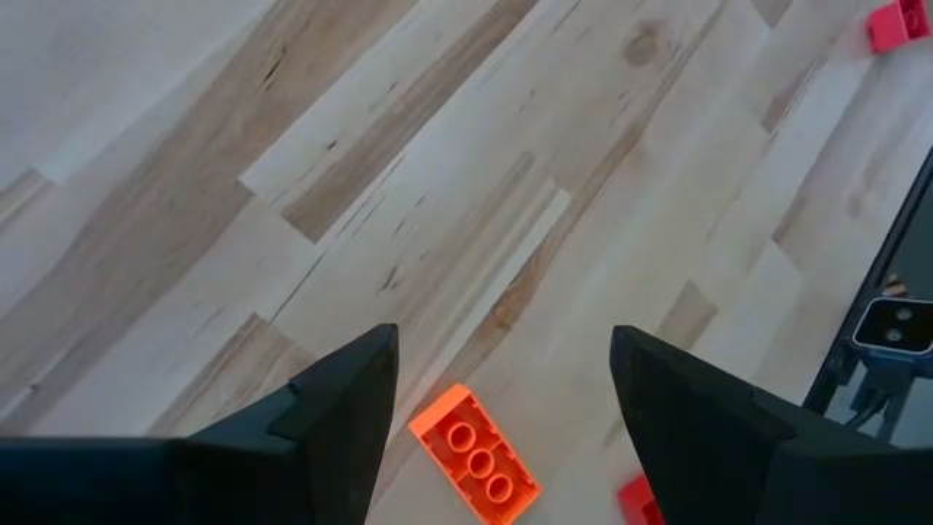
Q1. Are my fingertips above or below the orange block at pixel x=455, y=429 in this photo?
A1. above

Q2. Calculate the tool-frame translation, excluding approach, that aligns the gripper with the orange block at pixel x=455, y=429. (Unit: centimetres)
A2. left: 1.7 centimetres and down: 8.9 centimetres

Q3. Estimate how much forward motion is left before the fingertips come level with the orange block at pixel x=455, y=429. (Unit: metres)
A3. about 0.082 metres

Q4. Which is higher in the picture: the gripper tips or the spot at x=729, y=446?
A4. the gripper tips

